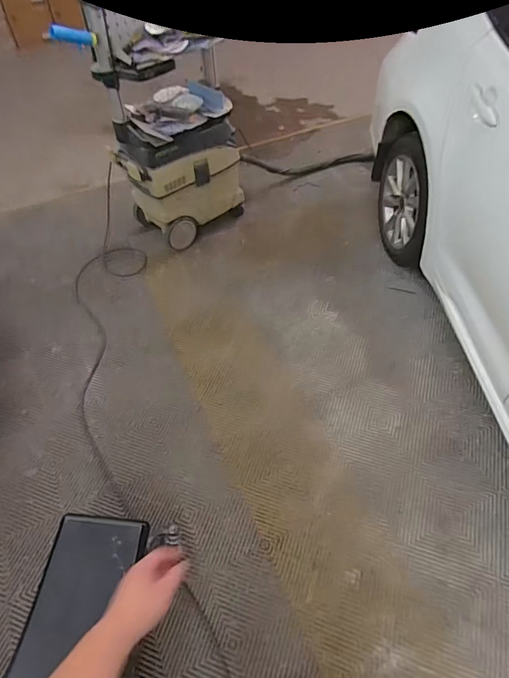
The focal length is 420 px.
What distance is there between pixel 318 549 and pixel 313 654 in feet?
0.930

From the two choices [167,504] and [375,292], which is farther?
[375,292]

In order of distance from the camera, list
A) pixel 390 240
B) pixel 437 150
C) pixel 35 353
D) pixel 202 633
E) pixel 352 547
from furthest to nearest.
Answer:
1. pixel 390 240
2. pixel 35 353
3. pixel 437 150
4. pixel 352 547
5. pixel 202 633

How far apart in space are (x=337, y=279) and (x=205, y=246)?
0.718 m

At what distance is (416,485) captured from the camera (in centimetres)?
151.9

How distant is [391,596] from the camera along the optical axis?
51.45 inches

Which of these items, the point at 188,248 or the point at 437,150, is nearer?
the point at 437,150

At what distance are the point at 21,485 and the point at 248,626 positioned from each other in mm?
940

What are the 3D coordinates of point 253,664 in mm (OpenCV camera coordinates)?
(-4, 941, 1221)

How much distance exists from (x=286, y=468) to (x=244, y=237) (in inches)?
49.65

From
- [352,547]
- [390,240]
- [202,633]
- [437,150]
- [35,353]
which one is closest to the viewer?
[202,633]

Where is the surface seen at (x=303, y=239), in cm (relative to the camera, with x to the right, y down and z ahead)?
(26.5, -53.5, 227.2)

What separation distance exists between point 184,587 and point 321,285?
1.436 metres

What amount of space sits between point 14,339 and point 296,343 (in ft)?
4.223

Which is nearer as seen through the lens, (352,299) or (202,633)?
(202,633)

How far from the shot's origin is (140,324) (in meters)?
2.003

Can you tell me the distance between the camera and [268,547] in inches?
55.68

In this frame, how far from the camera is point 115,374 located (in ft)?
6.034

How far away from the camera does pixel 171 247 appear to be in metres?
2.154

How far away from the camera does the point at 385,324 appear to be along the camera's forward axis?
1964mm

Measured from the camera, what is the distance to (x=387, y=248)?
2.194m

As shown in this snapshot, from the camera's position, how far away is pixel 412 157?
5.787 ft

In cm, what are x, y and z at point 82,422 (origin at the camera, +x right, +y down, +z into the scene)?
(-69.7, 33.8, 170.8)
